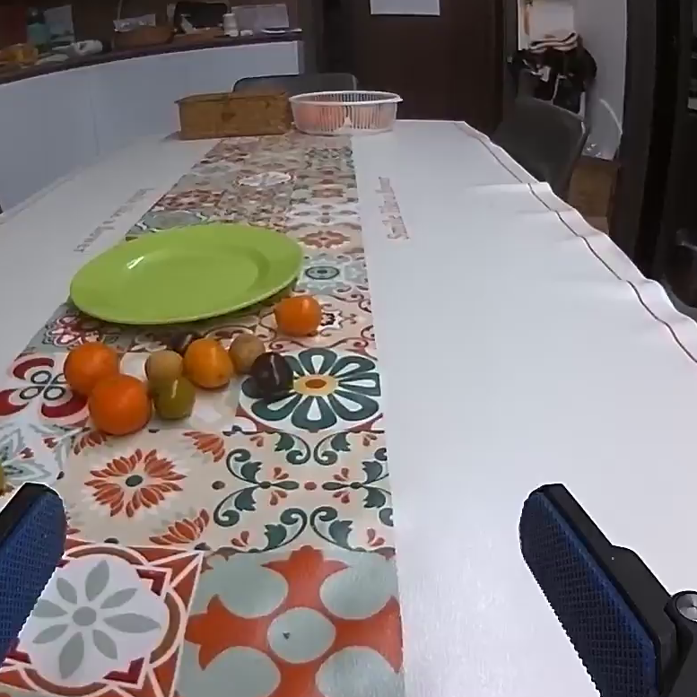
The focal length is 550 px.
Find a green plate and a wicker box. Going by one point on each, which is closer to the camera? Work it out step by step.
Green plate: at (203, 270), depth ≈ 53.8 cm
Wicker box: at (263, 112), depth ≈ 121.4 cm
Compare the depths: 53.8 < 121.4
Closer to the camera: green plate
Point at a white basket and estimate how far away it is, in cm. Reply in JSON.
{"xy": [322, 112], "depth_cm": 118.7}
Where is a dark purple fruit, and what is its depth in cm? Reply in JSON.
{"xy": [273, 376], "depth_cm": 35.4}
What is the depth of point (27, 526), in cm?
9.0
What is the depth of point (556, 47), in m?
1.93
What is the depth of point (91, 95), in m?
2.10
